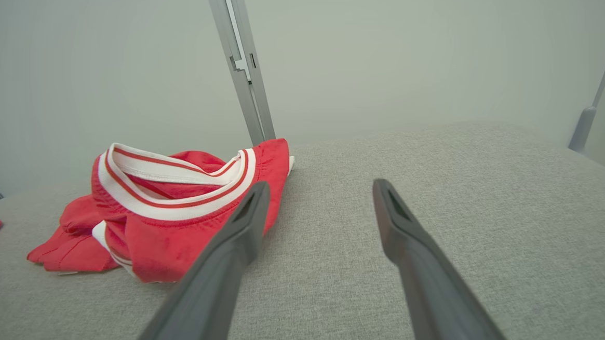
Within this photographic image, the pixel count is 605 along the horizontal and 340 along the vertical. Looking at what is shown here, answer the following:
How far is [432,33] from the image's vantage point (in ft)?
2.022

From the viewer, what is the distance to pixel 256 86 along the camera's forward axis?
2.279 ft

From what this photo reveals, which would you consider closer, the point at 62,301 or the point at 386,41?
the point at 62,301

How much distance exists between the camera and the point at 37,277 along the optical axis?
0.880 feet

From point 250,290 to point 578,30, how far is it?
962 millimetres

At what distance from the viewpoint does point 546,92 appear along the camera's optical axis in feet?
2.220

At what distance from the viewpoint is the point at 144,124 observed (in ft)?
2.460

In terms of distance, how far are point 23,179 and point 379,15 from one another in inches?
48.31

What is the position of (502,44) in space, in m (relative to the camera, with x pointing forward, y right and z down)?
(0.622, 0.515, -0.323)

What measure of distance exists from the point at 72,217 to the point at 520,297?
1.498 ft

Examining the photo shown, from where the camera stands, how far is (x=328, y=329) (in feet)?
0.600

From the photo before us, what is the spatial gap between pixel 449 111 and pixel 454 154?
17.58 inches

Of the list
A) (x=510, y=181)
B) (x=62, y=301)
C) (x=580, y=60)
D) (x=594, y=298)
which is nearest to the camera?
(x=594, y=298)

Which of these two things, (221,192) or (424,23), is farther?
(424,23)

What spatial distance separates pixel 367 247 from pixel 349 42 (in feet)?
1.842

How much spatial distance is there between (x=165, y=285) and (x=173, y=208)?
7.5 cm

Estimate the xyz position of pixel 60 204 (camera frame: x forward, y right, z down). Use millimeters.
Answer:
(402, -380, 55)

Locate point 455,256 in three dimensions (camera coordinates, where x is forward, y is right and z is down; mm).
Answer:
(214, 131, 74)

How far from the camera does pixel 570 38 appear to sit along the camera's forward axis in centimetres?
60.4

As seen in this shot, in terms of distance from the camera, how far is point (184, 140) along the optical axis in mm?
776

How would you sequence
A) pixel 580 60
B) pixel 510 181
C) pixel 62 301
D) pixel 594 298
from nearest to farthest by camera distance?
pixel 594 298 → pixel 62 301 → pixel 510 181 → pixel 580 60

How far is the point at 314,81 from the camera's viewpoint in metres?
0.682
